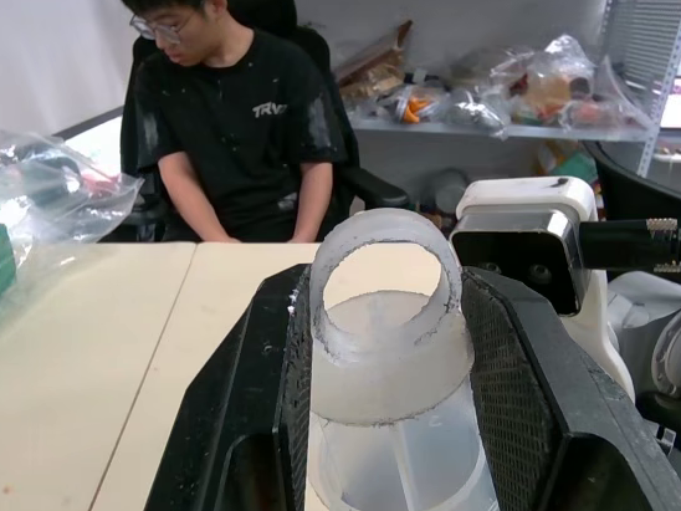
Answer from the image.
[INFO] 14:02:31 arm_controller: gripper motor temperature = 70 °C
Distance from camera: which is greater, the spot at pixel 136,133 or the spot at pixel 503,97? spot at pixel 503,97
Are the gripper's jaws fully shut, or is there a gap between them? Open, with a gap between them
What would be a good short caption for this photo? Robot gripper at a workshop table
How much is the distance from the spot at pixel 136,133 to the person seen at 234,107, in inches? 10.2
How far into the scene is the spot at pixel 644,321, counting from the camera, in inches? 9.5
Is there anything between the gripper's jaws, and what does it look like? Yes, a translucent whitish plastic piece with a round open ring at the top sits between the jaws.
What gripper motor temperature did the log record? The log recorded a gripper motor temperature of 70 °C.
